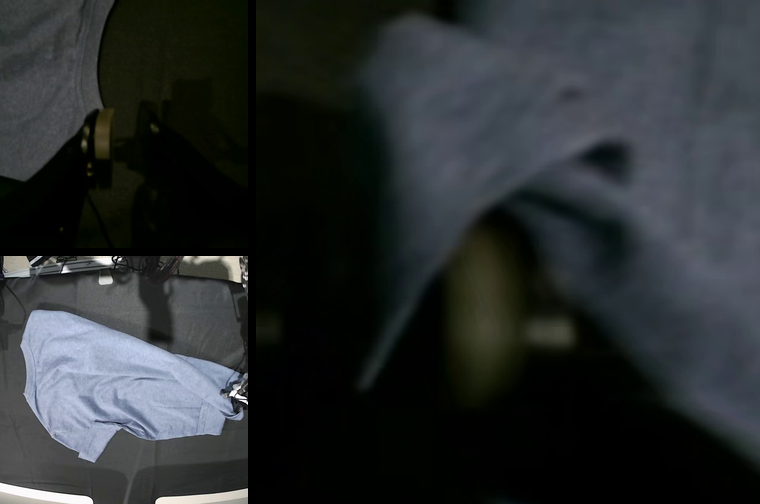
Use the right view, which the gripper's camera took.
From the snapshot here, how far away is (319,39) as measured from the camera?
0.152 meters

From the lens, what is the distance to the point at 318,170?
5.58 inches

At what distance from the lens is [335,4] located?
0.157m

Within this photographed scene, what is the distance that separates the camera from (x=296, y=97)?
0.479 feet

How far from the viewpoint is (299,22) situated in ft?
0.500
